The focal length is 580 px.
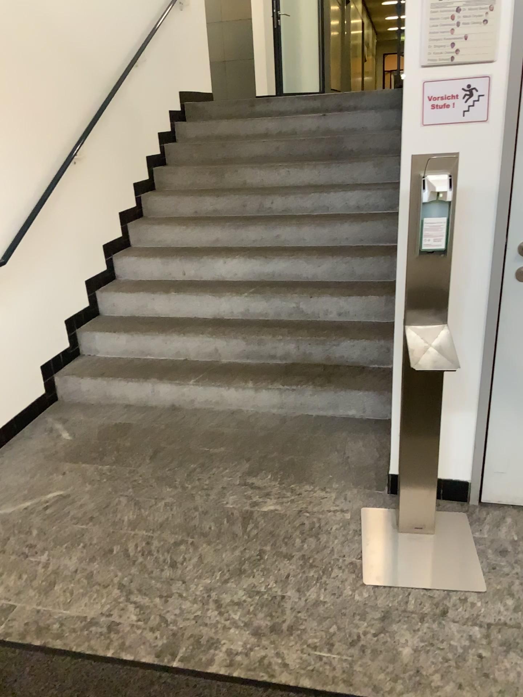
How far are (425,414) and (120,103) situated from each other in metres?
3.22

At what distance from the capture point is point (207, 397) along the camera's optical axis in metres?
3.16

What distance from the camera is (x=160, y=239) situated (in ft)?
13.6

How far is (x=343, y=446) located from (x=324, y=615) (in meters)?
1.00

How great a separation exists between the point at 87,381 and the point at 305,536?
1.72 metres

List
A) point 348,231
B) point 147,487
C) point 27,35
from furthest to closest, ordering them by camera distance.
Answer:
1. point 348,231
2. point 27,35
3. point 147,487

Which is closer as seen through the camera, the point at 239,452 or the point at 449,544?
the point at 449,544

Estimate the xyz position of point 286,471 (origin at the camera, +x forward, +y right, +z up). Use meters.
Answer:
(2.58, 0.11, -0.58)

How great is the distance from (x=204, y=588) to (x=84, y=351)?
190cm

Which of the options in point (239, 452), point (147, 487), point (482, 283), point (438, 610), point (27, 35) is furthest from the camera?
point (27, 35)

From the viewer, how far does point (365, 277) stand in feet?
11.6

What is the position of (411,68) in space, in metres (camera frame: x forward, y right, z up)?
(1.81, 0.47, 0.85)

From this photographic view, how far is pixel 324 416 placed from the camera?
2.97 meters

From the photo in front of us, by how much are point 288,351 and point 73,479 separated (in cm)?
132

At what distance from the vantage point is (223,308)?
3.57 m

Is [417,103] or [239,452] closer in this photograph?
[417,103]

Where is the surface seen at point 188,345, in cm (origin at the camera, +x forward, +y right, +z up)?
(339, -42, -3)

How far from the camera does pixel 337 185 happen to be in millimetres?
4219

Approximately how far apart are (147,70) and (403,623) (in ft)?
14.1

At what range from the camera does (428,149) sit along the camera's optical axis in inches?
73.1

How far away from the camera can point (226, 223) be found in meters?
4.18

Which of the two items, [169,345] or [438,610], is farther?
[169,345]

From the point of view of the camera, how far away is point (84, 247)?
3645mm
